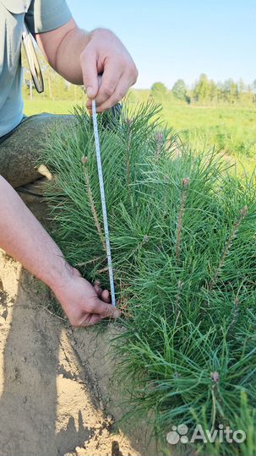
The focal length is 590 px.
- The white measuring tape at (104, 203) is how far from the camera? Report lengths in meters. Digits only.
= 1.042
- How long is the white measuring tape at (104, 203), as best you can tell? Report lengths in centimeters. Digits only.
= 36.0
